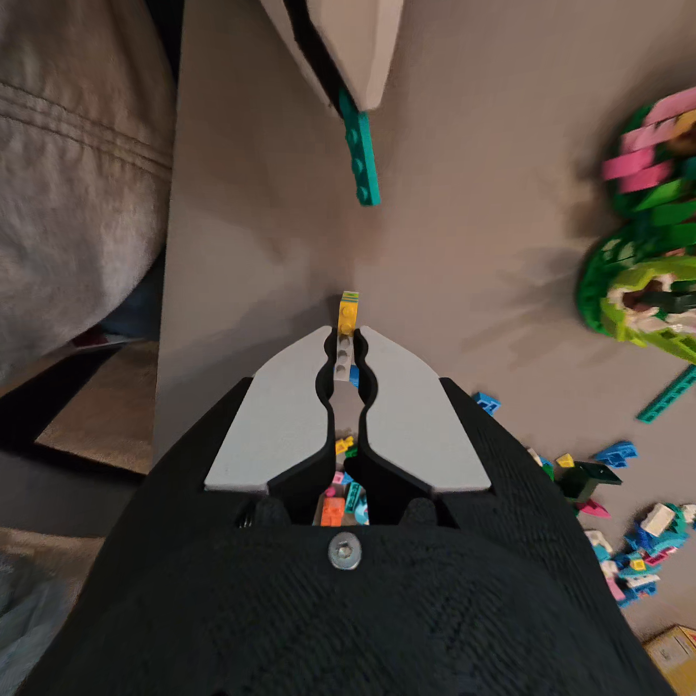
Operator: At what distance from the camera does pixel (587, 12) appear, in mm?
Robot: The camera is 117mm from pixel (587, 12).
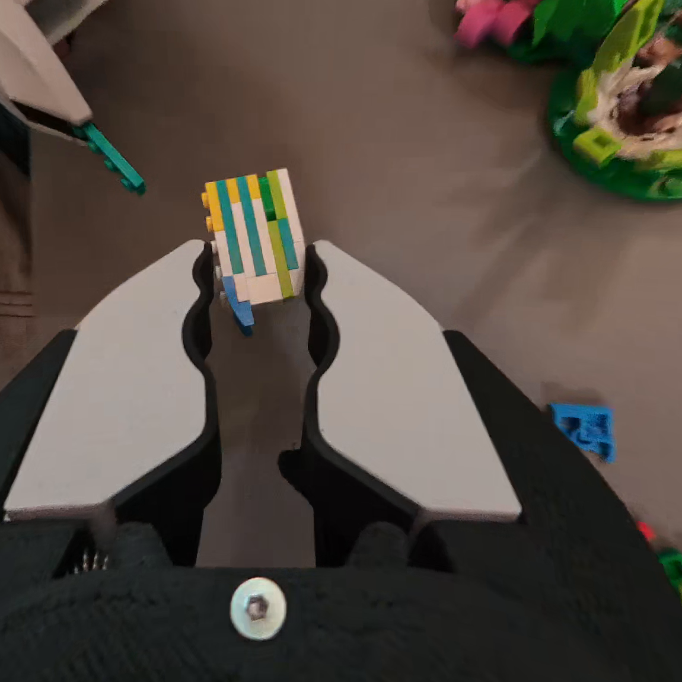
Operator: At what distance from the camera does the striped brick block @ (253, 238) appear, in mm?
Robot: The camera is 138mm from the striped brick block @ (253, 238).
